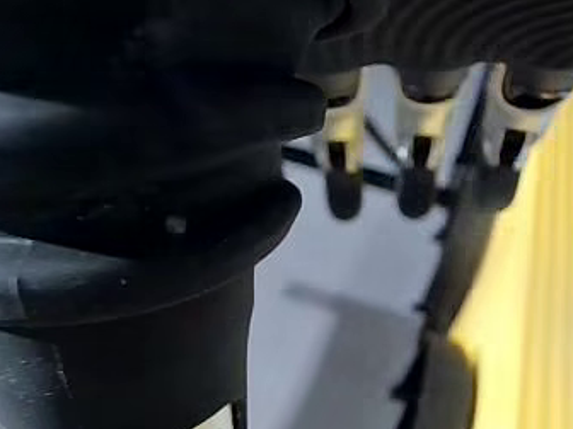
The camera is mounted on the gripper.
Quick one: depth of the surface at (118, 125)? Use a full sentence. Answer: The distance from the camera to the surface at (118, 125) comes out to 5 cm.
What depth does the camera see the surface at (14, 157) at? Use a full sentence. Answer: The surface at (14, 157) is at a depth of 5 cm.
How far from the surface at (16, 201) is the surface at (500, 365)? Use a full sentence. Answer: The actual distance between the surface at (500, 365) and the surface at (16, 201) is close to 46 cm.
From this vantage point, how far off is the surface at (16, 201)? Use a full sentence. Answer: The distance from the camera to the surface at (16, 201) comes out to 5 cm.
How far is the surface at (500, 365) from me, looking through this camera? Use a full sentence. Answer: The depth of the surface at (500, 365) is 43 cm.
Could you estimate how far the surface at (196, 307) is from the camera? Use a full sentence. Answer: Seen from the camera, the surface at (196, 307) lies at a depth of 7 cm.
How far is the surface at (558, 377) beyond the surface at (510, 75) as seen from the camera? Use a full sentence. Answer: Relative to the surface at (510, 75), the surface at (558, 377) is further back by 26 cm.
